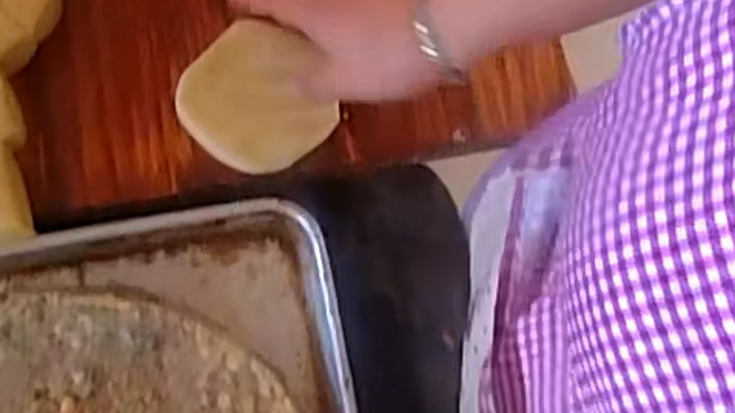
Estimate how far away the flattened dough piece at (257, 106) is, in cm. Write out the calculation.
Opposite edges: (205, 152), (315, 46)
Actual size ≈ 10.3 cm
Size in pixels = √((315 - 205)² + (152 - 46)²) = 153 px
Focal length ≈ 870 px
Depth = focal length × actual size / size in pixels = 870 × 10.3 / 153 = 58.6 cm
